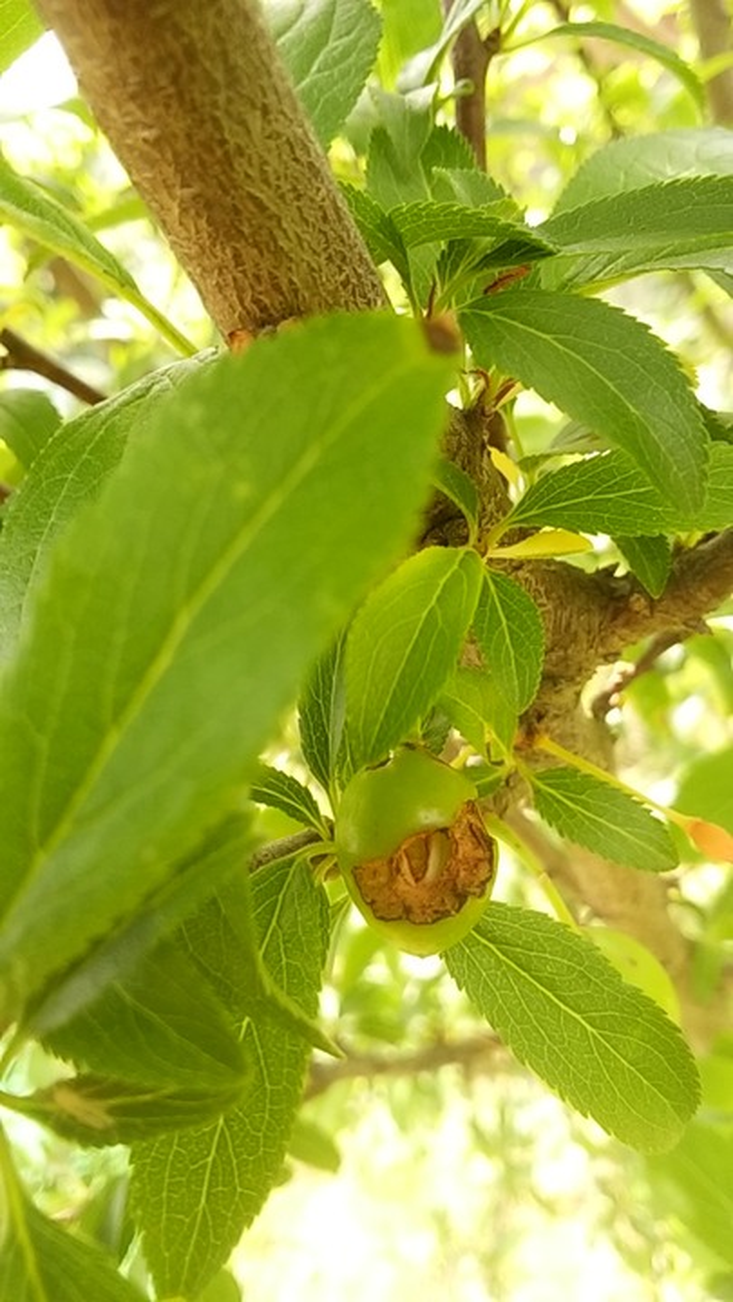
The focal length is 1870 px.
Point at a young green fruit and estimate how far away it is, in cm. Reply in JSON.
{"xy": [415, 850], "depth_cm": 21.5}
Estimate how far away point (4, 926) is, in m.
0.15
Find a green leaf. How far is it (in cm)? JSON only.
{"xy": [252, 1132], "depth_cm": 21.3}
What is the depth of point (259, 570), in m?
0.14
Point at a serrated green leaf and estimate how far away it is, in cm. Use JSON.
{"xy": [580, 1024], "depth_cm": 24.3}
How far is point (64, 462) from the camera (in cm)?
22.1
